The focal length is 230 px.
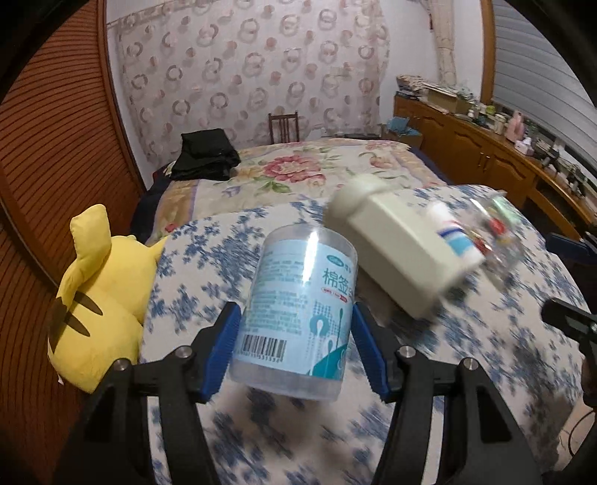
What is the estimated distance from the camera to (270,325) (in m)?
0.086

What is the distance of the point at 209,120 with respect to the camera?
1579mm

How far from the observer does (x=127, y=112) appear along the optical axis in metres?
1.279

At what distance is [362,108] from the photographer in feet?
5.674

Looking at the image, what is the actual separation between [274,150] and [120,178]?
0.816m

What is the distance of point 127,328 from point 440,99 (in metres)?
2.117

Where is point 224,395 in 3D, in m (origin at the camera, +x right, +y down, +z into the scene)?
(-0.060, 0.122, 0.154)

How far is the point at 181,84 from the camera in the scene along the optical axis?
1298 mm

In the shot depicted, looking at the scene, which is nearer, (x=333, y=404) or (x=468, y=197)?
(x=333, y=404)

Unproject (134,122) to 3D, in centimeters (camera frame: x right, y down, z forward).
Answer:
(-137.6, -106.3, 136.5)

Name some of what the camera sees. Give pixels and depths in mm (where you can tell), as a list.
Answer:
- light-blue label (298, 309): 89 mm
- blue-flowered tablecloth (497, 335)
- yellow plush toy (97, 294)

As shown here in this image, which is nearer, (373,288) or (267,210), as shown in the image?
(373,288)

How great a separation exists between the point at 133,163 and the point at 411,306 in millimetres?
1199

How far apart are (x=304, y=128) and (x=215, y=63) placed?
971 mm

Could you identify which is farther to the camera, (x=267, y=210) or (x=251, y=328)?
(x=267, y=210)

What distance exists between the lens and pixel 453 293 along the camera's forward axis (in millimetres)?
210

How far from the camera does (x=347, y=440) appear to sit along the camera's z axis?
0.409ft

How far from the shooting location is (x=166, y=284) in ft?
0.782
